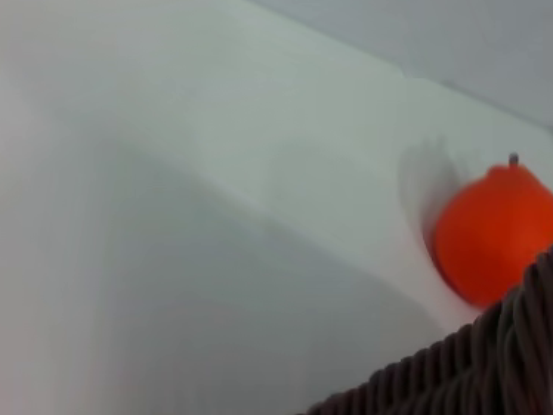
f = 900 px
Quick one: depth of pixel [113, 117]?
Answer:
~383 mm
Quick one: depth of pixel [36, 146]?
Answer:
~350 mm
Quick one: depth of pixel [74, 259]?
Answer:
~336 mm
